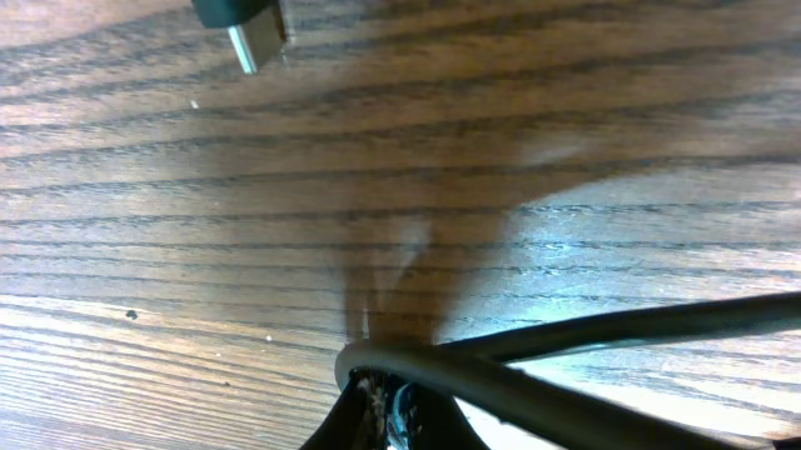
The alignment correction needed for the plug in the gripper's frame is 0.7 in to the left and 2.9 in up.
